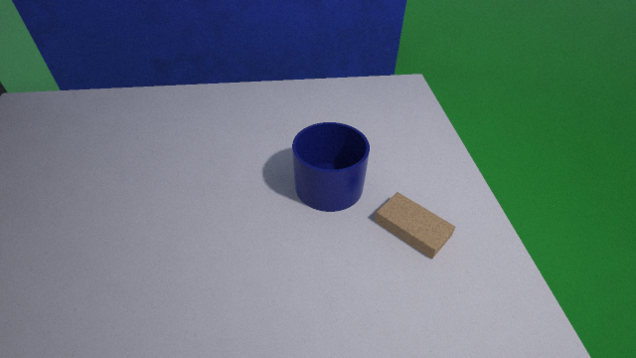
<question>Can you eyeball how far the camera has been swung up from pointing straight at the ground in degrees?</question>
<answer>45 degrees</answer>
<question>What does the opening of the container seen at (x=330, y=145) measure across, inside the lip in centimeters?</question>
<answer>9.5 centimeters</answer>
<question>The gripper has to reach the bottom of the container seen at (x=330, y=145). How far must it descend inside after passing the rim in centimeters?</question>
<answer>7.5 centimeters</answer>
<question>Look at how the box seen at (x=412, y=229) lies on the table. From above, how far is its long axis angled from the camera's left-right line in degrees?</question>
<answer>43 degrees</answer>
